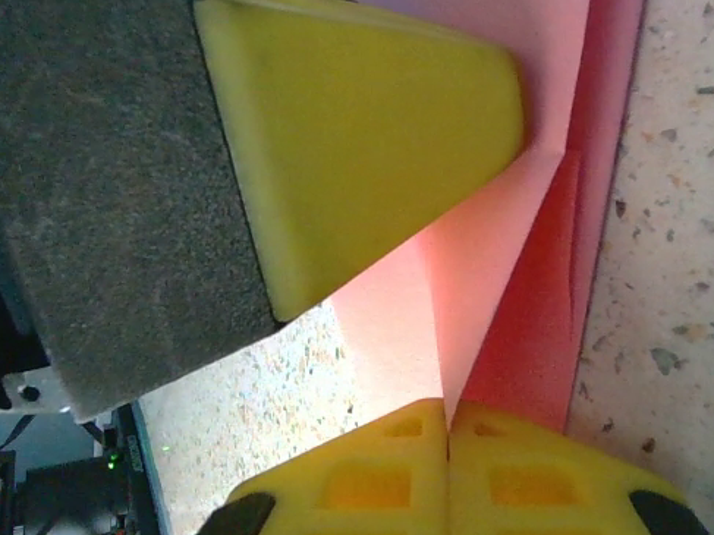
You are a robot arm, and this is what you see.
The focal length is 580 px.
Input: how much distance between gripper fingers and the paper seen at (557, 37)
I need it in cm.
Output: 6.4 centimetres.
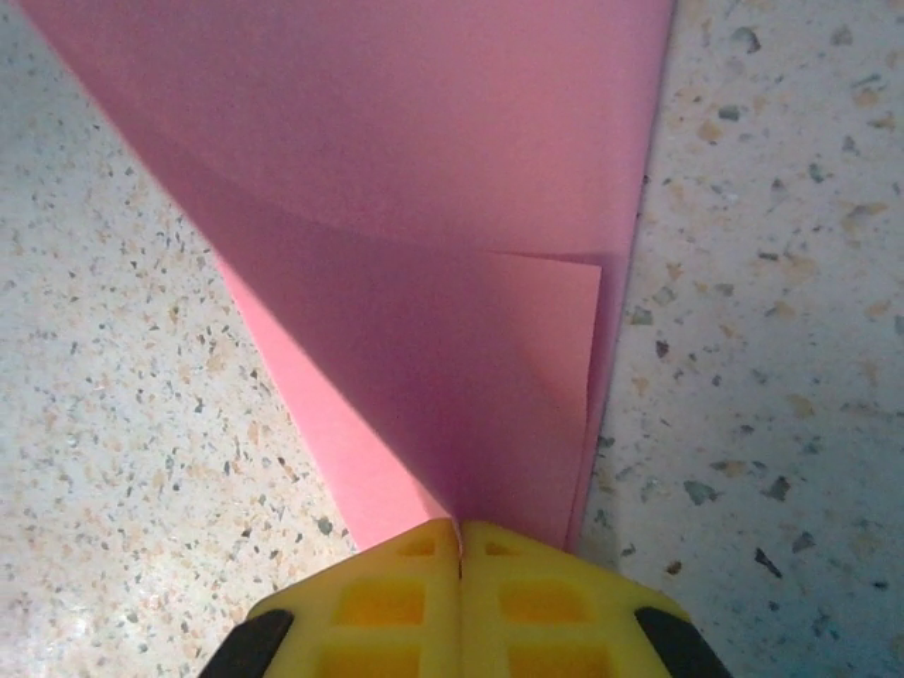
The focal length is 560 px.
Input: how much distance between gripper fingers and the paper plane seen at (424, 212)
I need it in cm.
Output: 6.0 centimetres.
